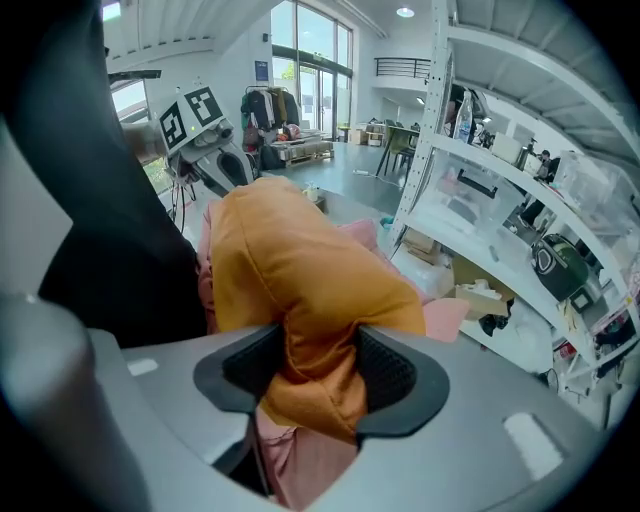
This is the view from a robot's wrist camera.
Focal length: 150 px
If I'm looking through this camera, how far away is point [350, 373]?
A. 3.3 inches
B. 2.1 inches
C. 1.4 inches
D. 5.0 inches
A
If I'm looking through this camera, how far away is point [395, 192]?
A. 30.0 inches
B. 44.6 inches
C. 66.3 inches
C
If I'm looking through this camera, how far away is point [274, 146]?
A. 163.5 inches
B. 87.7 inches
B
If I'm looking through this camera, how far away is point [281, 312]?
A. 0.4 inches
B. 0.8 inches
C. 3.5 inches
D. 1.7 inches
C
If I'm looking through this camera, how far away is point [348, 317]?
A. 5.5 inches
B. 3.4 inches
B
